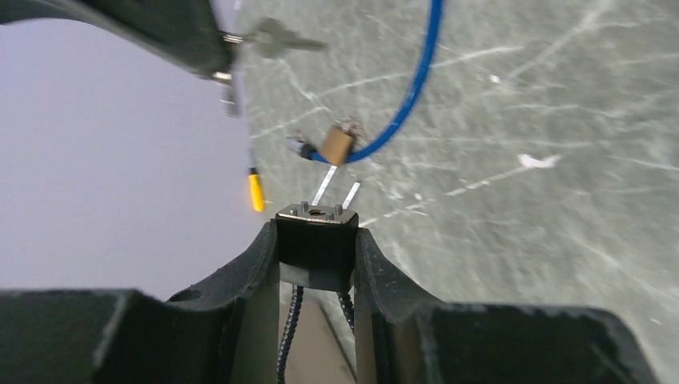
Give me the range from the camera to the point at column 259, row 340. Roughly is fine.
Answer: about 8 cm
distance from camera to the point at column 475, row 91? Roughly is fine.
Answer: about 32 cm
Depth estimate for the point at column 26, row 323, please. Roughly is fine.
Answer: about 3 cm
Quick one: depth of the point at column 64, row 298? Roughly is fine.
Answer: about 3 cm
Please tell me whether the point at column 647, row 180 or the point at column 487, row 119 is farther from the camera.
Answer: the point at column 487, row 119
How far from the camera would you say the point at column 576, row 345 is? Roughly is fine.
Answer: about 3 cm
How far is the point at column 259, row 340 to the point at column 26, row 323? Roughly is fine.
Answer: about 5 cm
